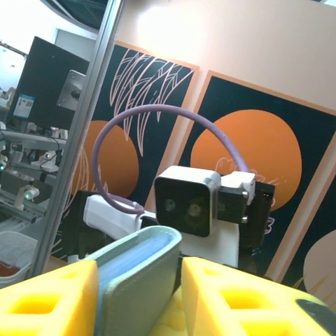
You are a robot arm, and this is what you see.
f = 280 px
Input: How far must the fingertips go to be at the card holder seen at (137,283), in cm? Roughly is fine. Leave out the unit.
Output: 2
